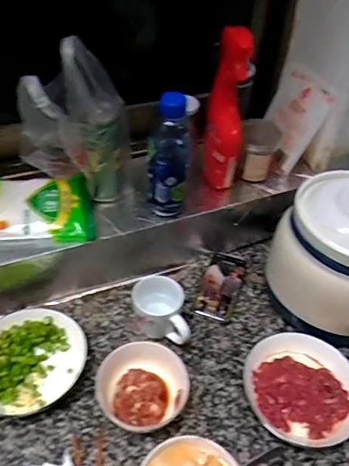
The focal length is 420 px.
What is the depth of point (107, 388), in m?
0.582
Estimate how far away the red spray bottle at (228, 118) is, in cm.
72.4
